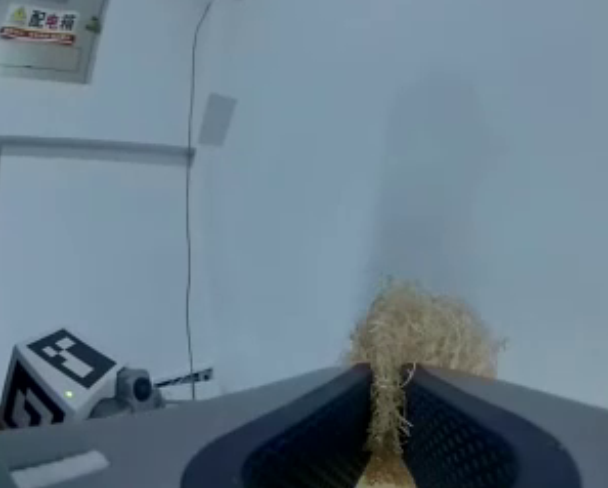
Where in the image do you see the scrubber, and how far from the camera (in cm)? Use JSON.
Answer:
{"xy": [412, 331], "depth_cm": 11.9}

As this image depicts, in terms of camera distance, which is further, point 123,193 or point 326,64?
point 123,193

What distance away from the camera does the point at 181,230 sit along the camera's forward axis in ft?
3.851

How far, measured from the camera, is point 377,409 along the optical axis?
106 millimetres

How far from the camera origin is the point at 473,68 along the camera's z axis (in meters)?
0.402

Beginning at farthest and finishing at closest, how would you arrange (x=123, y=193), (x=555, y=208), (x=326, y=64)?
(x=123, y=193), (x=326, y=64), (x=555, y=208)

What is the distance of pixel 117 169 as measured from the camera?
105.6cm

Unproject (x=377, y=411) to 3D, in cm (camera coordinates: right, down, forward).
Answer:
(2.4, 6.2, 10.6)

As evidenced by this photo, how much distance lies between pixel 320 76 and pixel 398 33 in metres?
0.245

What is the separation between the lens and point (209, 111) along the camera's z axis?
109.6cm

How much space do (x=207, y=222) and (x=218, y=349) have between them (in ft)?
1.871

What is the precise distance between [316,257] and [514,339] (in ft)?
1.591

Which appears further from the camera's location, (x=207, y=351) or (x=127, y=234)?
(x=207, y=351)

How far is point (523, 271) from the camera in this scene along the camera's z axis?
382 mm

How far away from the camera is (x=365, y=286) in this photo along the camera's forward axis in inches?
25.39

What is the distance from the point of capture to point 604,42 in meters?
0.233

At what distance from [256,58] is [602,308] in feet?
3.757

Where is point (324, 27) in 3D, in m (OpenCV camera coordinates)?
(0.027, -0.547, 0.686)
